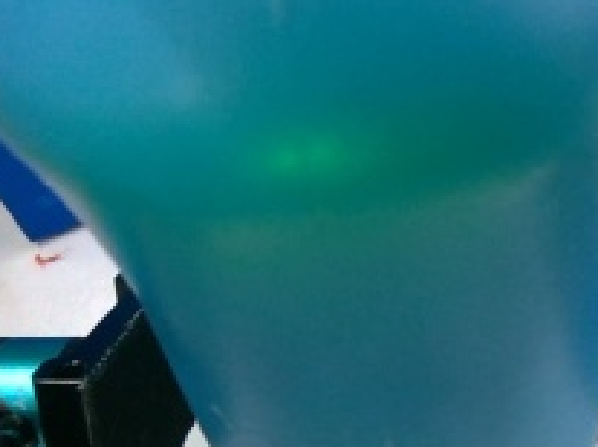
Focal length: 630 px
How far is pixel [244, 188] away from pixel [56, 410]? (Unit: millimetres)
37mm
Pixel [388, 105] vs pixel [140, 382]: is the first one farther from the camera? Write 1 for yes and 0 for no.
0
What distance is pixel [56, 410] from the camera at? (Unit: millimetres)
70mm
